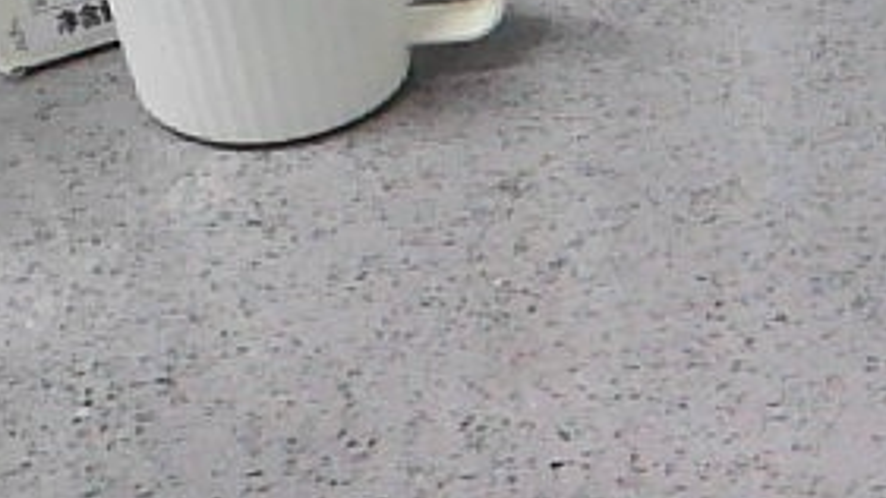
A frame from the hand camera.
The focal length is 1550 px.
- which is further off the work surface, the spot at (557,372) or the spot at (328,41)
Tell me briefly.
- It's the spot at (328,41).
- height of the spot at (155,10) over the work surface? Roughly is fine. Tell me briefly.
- It's 41 mm up.
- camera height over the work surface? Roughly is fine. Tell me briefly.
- It's 223 mm up.
